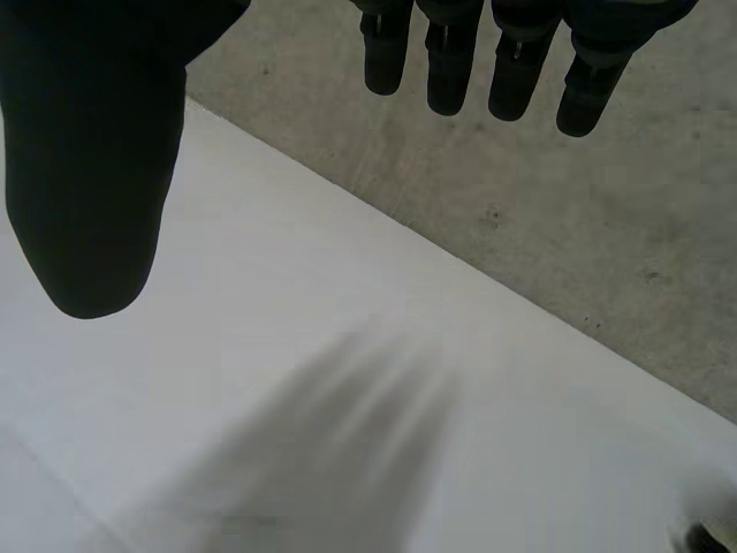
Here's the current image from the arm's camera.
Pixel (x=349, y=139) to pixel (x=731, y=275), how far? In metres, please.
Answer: roughly 0.516 m
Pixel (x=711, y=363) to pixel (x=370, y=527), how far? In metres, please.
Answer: roughly 0.514 m
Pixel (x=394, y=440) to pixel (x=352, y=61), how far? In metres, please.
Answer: roughly 0.535 m
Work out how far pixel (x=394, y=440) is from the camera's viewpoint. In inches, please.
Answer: It's roughly 12.8 in from the lens.
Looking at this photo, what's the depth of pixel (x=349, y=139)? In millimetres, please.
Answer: About 680 mm from the camera.
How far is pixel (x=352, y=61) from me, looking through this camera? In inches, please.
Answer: Depth: 25.6 in.
